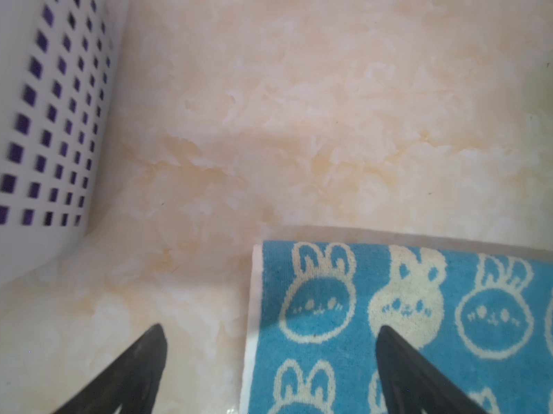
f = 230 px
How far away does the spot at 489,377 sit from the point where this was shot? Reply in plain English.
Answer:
The camera is separated from the spot at 489,377 by 15.5 centimeters.
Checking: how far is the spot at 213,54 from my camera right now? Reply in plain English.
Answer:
The photo places the spot at 213,54 at a depth of 17.0 centimeters.
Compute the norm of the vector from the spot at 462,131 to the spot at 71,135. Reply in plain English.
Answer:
The segment joining the spot at 462,131 and the spot at 71,135 has a length of 25.1 centimeters.
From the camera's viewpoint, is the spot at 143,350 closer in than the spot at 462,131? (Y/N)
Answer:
Y.
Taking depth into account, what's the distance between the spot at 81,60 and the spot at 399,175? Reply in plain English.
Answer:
The distance separating the spot at 81,60 and the spot at 399,175 is roughly 20.1 centimeters.
